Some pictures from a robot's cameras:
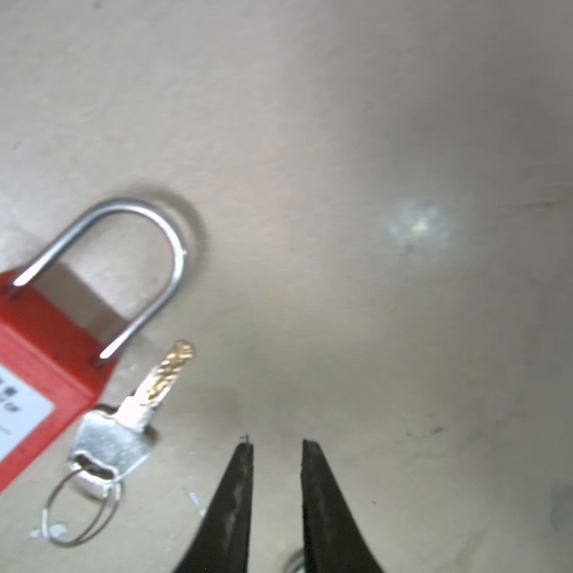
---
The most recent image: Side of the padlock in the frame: left.
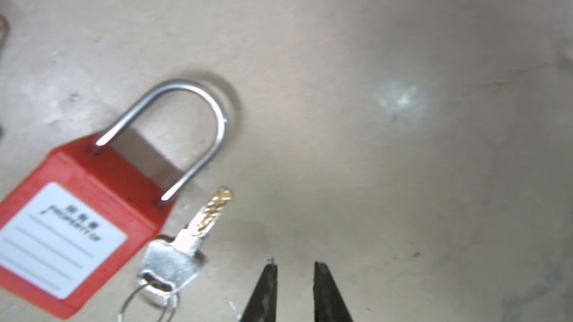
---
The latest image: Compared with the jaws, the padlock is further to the left in the image.
